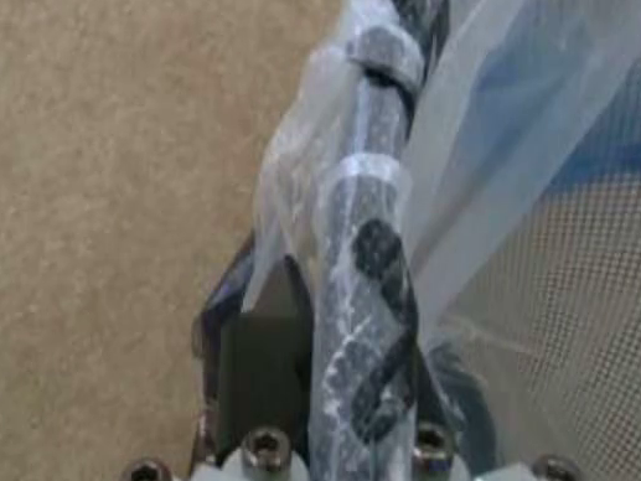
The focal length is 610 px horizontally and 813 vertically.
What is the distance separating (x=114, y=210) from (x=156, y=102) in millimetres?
77

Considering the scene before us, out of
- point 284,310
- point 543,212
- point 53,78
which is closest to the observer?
point 284,310

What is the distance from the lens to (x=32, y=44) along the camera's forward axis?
1.501ft

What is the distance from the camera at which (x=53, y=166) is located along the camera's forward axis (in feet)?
1.415

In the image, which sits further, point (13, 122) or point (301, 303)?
point (13, 122)

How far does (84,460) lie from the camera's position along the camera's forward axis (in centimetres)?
37.4

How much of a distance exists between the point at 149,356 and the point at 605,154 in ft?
0.965

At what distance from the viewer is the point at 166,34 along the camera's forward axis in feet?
1.616

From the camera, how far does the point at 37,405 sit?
376 mm

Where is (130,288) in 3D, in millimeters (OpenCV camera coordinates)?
(-134, 25, 419)

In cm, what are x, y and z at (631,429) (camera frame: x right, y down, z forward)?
(11.5, 5.3, 23.4)

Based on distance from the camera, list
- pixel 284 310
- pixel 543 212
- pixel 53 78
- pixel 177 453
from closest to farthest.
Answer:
pixel 284 310 → pixel 543 212 → pixel 177 453 → pixel 53 78

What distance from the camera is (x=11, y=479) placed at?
358 mm

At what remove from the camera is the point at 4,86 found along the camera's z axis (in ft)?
1.444

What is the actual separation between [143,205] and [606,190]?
1.032 ft

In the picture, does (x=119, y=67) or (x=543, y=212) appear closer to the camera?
(x=543, y=212)

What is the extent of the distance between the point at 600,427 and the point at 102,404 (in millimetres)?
293

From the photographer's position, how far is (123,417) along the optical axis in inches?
15.30

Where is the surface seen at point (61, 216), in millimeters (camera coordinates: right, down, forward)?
(-186, -13, 421)

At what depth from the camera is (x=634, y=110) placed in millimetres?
215

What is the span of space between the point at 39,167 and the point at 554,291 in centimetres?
35.1

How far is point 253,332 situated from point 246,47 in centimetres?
41.6

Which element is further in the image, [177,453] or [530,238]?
[177,453]
